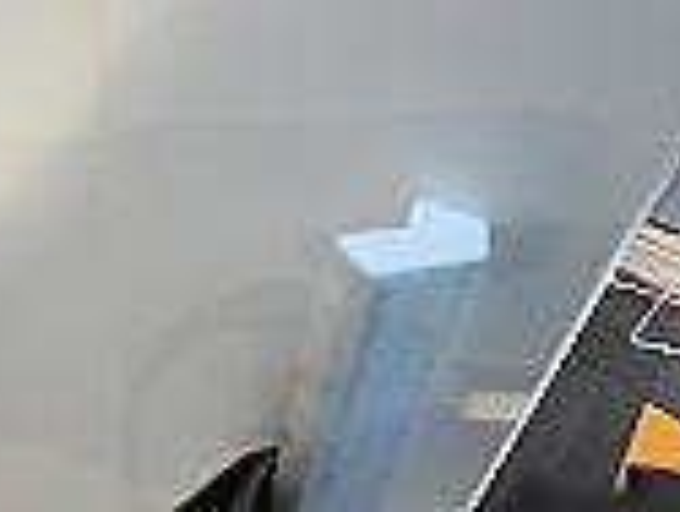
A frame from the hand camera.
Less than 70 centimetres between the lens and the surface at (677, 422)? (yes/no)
no
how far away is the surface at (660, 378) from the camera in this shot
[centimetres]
around 189.9 centimetres
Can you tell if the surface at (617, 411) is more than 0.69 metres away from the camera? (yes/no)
yes
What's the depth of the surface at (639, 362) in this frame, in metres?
around 1.956 metres
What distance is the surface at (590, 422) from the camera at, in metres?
around 1.593 metres
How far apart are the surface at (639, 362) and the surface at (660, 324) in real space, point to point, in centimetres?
around 45.2 centimetres
